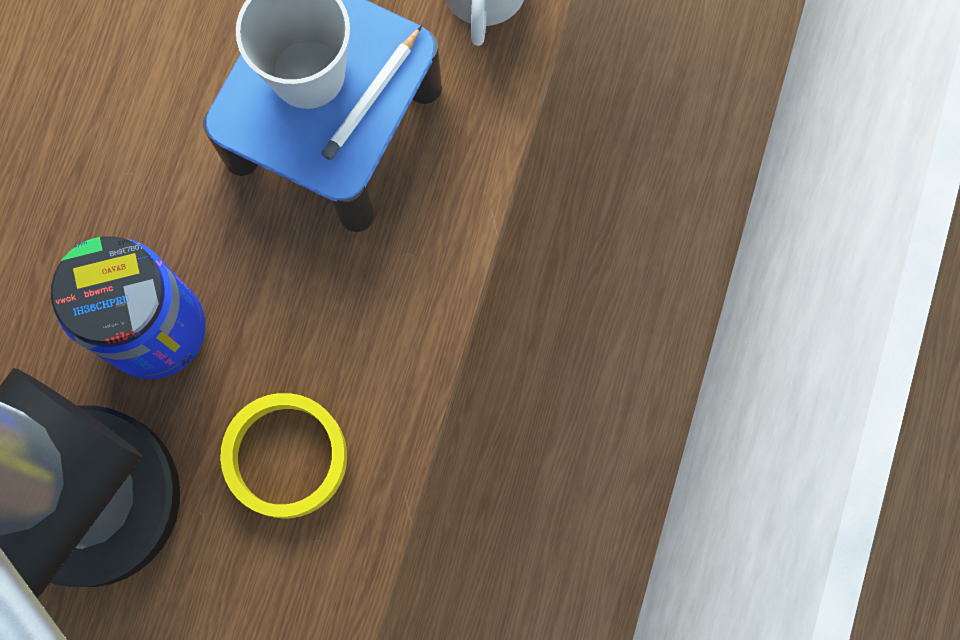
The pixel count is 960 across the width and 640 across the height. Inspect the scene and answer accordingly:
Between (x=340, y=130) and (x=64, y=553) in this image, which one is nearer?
(x=64, y=553)

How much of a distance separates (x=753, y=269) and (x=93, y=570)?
2.721 ft

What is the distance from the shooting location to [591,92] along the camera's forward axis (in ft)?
6.062

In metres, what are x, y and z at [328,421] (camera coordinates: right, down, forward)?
(-0.116, 0.077, 1.083)

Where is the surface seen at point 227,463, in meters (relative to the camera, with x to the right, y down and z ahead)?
(-0.192, 0.109, 1.077)

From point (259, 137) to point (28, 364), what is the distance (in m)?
0.263

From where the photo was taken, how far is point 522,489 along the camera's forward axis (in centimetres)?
175.0

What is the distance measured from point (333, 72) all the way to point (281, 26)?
0.247 ft

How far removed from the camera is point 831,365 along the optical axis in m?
0.972

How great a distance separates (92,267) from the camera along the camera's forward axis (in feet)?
3.218

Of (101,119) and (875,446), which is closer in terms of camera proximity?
(875,446)

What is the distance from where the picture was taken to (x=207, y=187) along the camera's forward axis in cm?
114.4

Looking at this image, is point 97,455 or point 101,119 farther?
point 101,119

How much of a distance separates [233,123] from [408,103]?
13.1cm

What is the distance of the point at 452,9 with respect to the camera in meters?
1.165

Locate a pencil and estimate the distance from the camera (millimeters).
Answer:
[369,96], 1053 millimeters

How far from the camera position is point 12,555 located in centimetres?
89.2

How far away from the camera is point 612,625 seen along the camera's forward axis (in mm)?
1718
